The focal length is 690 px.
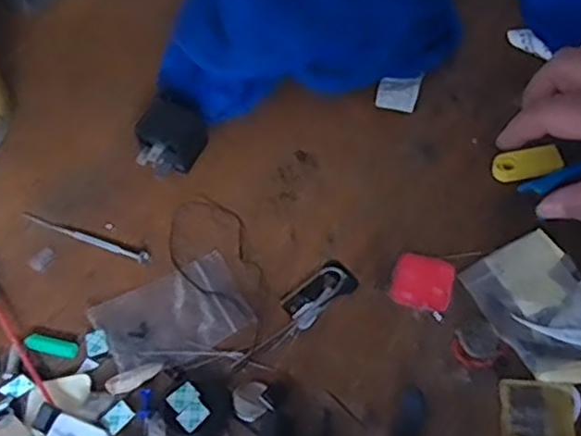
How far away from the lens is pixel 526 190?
38.7 cm

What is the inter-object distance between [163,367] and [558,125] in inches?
8.81

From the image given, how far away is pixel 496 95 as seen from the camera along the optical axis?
435 mm

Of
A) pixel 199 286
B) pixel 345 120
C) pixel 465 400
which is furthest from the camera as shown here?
pixel 345 120

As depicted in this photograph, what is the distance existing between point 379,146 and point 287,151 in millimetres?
56

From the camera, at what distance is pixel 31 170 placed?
0.42 m

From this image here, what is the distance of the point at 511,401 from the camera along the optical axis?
1.049 feet

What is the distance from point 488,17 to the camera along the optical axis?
0.46 meters

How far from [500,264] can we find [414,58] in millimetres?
154

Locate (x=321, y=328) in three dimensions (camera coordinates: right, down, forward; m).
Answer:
(0.018, 0.057, 0.355)

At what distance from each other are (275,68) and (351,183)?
0.09m

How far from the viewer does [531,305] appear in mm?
343

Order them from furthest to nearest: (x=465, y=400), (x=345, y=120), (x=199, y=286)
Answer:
(x=345, y=120)
(x=199, y=286)
(x=465, y=400)

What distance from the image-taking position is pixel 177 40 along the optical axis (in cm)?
42.6

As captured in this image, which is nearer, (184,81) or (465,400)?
(465,400)

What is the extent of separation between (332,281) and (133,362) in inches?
4.15

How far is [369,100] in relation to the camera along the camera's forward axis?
0.43 meters

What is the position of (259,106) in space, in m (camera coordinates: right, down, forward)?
(-0.016, -0.068, 0.434)

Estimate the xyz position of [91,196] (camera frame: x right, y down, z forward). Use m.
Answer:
(-0.109, -0.012, 0.407)

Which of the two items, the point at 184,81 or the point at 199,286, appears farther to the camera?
the point at 184,81

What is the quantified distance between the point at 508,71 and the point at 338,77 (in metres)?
0.11

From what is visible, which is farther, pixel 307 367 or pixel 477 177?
pixel 477 177

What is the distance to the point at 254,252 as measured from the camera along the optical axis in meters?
0.38
